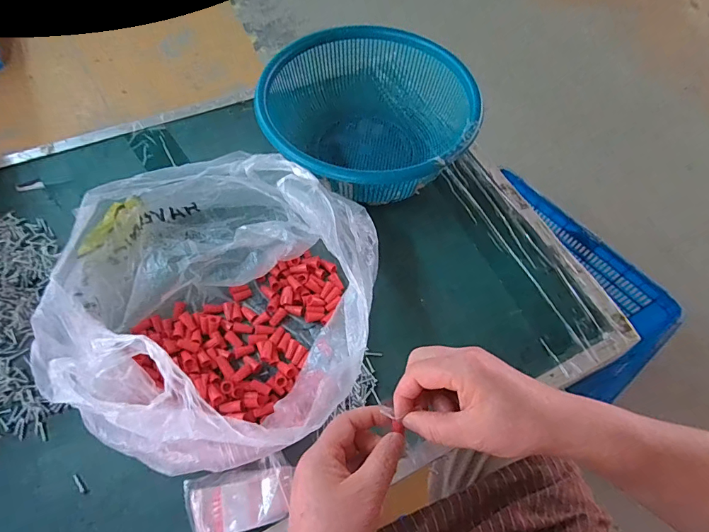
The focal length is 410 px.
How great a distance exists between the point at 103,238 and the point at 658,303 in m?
1.187

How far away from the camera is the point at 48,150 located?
60.1 centimetres

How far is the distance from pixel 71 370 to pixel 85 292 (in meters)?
0.106

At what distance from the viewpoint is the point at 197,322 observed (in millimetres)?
472

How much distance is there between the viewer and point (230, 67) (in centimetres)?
192.1

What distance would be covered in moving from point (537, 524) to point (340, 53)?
0.634m

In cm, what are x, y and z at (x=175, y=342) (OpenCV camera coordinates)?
(-19.3, 8.3, 44.7)

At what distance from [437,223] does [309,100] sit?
265mm

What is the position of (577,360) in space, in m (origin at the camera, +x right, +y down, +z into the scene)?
(0.261, 0.111, 0.485)

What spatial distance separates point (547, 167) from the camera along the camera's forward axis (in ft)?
6.504

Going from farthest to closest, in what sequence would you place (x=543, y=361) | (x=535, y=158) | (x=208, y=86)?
(x=535, y=158), (x=208, y=86), (x=543, y=361)

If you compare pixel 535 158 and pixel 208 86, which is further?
pixel 535 158

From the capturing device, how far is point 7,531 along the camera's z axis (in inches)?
14.90

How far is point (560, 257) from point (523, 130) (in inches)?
67.92

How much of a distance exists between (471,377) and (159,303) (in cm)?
34.7

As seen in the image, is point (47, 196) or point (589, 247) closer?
point (47, 196)

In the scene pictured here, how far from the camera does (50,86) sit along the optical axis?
179.7 centimetres

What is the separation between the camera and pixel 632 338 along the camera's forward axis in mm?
499

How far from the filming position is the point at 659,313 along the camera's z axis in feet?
3.400

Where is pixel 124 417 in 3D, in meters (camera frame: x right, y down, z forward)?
(-0.179, 0.118, 0.324)

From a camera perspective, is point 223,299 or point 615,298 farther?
point 615,298

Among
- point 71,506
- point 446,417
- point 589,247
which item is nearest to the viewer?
point 446,417

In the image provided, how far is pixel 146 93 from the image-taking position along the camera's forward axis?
1827 mm
